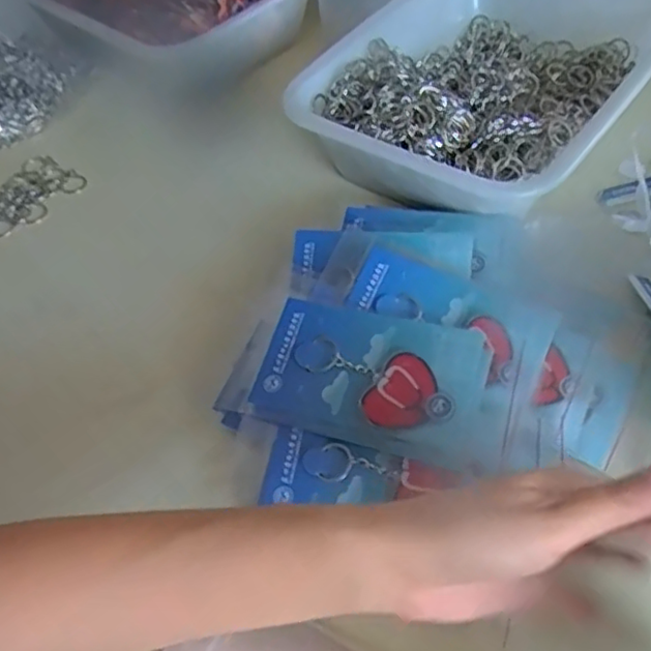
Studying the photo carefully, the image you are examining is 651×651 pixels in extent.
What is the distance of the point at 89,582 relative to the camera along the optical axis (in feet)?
0.927

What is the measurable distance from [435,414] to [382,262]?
0.399 ft

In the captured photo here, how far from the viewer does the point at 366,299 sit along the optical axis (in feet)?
1.504

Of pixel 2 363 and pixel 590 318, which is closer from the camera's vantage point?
pixel 590 318

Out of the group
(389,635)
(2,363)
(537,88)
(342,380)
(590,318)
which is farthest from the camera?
(537,88)

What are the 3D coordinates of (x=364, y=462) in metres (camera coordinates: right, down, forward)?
(0.024, 0.083, 0.408)

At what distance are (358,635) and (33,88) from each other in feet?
1.895

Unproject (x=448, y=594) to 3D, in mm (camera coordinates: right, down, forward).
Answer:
(49, 108, 269)

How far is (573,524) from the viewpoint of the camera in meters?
0.258

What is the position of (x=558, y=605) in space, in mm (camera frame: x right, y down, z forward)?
(121, 146, 347)

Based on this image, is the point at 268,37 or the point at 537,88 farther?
the point at 268,37

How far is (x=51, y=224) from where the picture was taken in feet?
2.066

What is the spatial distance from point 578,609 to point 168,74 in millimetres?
582

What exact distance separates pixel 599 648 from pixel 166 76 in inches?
23.69

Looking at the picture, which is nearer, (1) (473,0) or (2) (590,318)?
(2) (590,318)

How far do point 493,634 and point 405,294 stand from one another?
0.216m

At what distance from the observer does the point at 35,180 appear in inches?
25.21

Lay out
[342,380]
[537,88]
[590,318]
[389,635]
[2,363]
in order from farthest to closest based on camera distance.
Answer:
[537,88]
[2,363]
[590,318]
[342,380]
[389,635]

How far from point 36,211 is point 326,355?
0.342 meters

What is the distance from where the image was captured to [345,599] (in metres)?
0.272

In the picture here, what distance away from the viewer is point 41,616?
0.938 ft

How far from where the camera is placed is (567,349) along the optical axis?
0.446 metres

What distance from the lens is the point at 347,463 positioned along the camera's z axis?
1.339 ft
